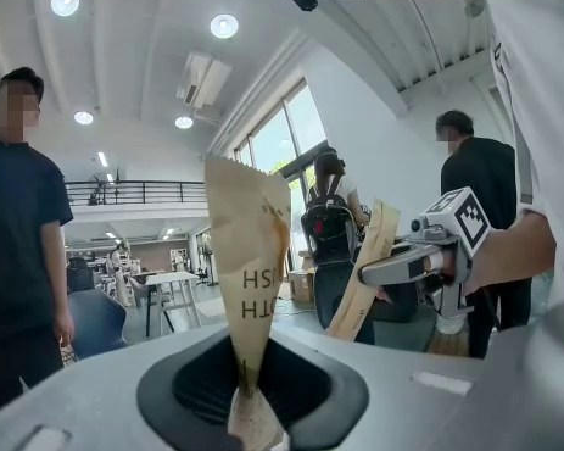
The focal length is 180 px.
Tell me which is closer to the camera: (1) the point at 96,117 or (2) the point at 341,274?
(2) the point at 341,274

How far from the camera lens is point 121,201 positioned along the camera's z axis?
4424 millimetres

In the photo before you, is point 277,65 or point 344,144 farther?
point 277,65

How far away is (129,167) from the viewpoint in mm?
4647

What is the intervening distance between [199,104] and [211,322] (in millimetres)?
5344

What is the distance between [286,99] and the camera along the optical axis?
4.059m

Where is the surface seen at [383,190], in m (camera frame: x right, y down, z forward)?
(1.417, -0.481, 2.495)

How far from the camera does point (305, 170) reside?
3.930 m

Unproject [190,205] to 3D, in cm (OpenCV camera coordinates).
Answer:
(-300.0, -70.0, 556.8)

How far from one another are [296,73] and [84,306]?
494.9cm

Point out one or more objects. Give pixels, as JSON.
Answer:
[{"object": "creased tan paper sleeve", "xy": [246, 267]}]

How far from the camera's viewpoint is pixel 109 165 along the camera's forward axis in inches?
174.03

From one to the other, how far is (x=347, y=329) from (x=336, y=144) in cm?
321.3

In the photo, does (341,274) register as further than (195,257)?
No

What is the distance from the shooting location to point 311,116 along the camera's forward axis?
367.4 centimetres

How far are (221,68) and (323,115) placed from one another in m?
2.698

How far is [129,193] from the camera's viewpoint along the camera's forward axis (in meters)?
4.480

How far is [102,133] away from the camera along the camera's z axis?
399.3cm
